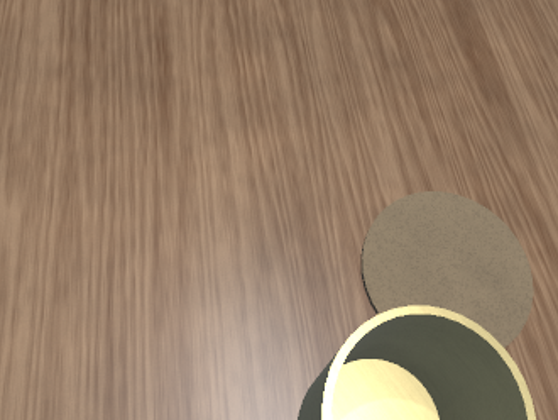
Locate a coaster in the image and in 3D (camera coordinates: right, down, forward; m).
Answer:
[448,263], at (0.095, 0.030, 0.262)

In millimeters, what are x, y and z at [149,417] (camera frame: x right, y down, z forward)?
(-56, 92, 224)

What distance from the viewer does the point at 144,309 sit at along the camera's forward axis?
24.6 cm

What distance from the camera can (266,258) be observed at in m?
0.26

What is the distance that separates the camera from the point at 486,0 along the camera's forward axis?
1.235 feet

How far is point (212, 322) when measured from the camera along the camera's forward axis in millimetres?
245

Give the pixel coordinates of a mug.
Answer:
(430, 407)

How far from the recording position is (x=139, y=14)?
338mm

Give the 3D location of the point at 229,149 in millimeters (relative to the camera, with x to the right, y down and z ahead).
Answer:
(-28, -35, 293)

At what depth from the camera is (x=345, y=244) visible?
26.9 centimetres

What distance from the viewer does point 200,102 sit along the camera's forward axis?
30.7 centimetres

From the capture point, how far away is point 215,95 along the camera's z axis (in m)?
0.31
